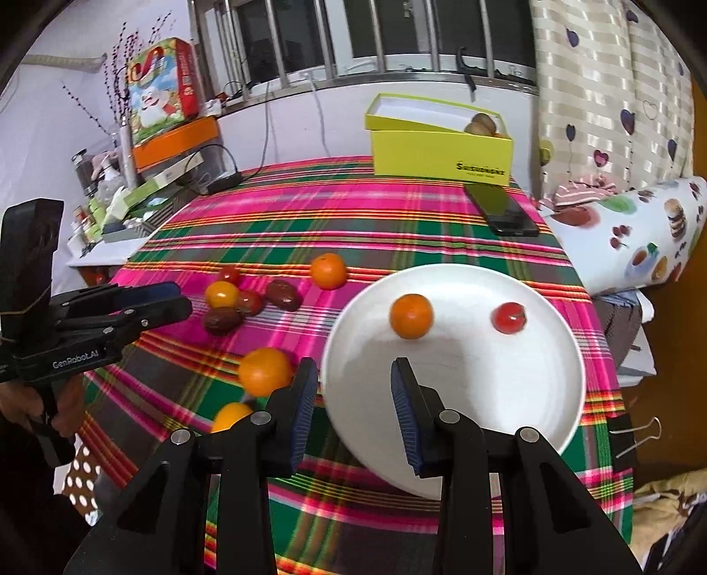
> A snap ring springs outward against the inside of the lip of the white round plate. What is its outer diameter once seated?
roughly 18.2 cm
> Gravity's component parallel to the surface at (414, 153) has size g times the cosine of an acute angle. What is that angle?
roughly 3°
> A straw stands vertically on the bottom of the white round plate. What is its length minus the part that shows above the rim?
roughly 2.3 cm
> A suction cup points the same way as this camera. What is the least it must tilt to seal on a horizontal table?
roughly 48°
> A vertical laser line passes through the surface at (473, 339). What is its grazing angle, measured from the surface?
roughly 89°
